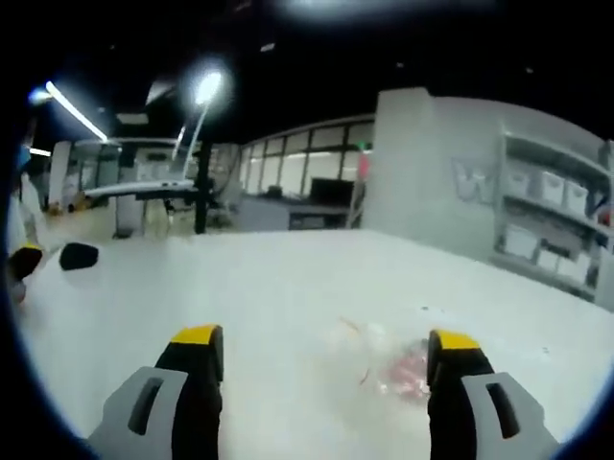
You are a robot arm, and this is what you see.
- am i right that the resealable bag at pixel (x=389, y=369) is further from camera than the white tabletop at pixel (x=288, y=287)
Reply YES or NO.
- NO
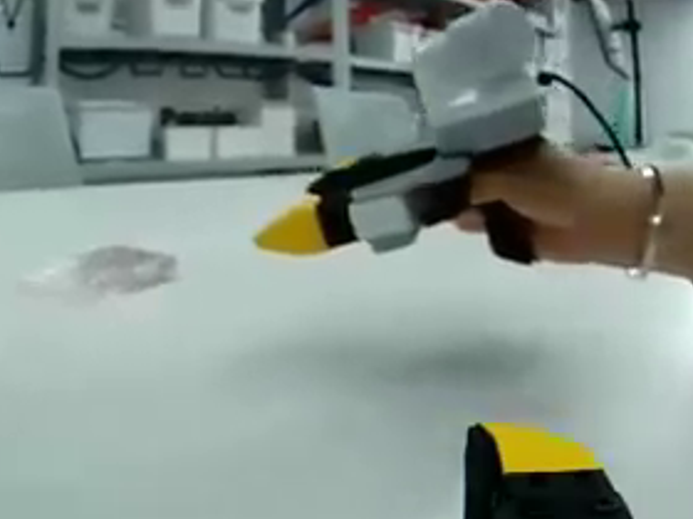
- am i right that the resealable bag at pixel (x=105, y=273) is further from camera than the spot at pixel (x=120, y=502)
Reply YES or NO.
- YES
